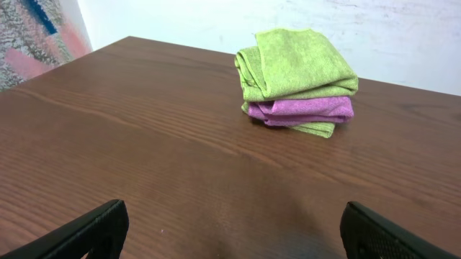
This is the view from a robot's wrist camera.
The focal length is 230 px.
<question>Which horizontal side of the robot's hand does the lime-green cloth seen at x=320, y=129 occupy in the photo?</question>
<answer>right</answer>
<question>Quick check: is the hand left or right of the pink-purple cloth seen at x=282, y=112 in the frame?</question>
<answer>left</answer>
